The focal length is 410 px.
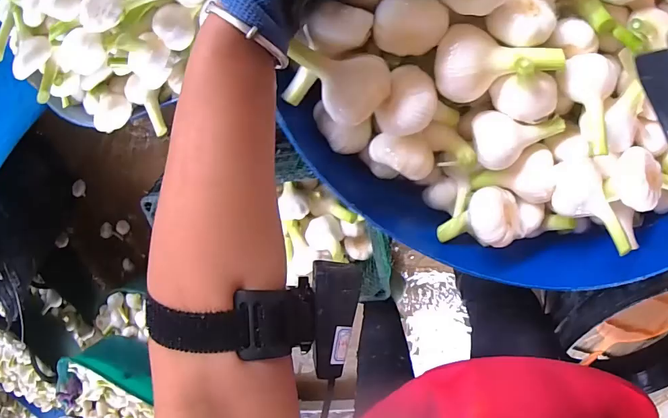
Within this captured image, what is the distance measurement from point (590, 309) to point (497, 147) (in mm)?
333

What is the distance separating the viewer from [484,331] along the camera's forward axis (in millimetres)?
517

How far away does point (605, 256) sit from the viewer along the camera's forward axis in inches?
14.51

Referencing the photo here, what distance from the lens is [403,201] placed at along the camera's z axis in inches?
15.63

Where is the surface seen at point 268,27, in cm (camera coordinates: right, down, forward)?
(-4.1, -9.8, 21.2)

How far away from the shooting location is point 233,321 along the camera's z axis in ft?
0.659

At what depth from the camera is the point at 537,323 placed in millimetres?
458

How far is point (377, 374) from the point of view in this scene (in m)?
0.703

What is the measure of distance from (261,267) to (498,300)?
1.410 ft

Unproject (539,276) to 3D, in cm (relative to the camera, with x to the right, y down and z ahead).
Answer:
(20.2, 6.7, 37.1)

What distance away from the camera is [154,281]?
0.675ft

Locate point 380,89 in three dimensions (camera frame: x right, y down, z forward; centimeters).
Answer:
(3.0, -8.7, 29.1)

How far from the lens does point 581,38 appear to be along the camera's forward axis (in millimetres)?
276

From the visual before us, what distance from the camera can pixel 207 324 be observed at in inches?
7.74
